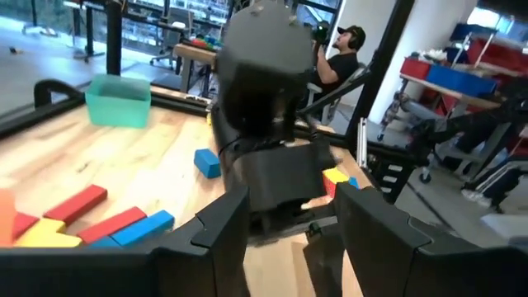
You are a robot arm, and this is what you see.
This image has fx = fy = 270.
**Question:** Which direction of camera yaw, left or right, would bring the red block near (85, 200) closer to the middle of the image?
**Answer:** left

**Question:** If the aim is to nudge the yellow block near (43, 236) so it ends up nearer the blue block near (147, 228), should the gripper contact the yellow block near (43, 236) on its left or right side from the camera's perspective?
**Answer:** left

**Question:** Suppose the planner flips the frame vertically. Which side, right or left, holds the blue block near (147, 228)?
**Answer:** left

